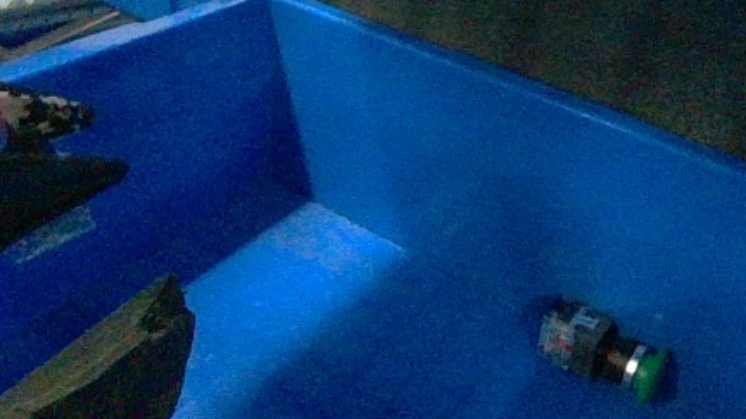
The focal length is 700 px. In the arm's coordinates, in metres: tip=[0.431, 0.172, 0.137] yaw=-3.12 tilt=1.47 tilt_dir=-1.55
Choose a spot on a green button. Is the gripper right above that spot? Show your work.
Green button: pixel (601, 350)
Going straight down, the gripper lands: below the image
Offset right in the image ≈ 0.111 m
Offset up in the image ≈ 0.206 m
Image right, in the arm's axes = (cos(yaw), sin(yaw)) = (cos(-3.12), sin(-3.12)) = (-1.000, -0.022)
Image up, in the arm's axes = (-sin(yaw), cos(yaw)) = (0.022, -1.000)
Move = offset right × image right + offset up × image up = 0.111 × (-1.000, -0.022) + 0.206 × (0.022, -1.000) = (-0.106, -0.208) m
New position = tip + move = (0.431, 0.172) + (-0.106, -0.208) = (0.325, -0.036) m
Length of the move = √((-0.106)² + (-0.208)²) = 0.233 m
Lined up (within 0.02 m)? 0.233 ≥ 0.02, so no
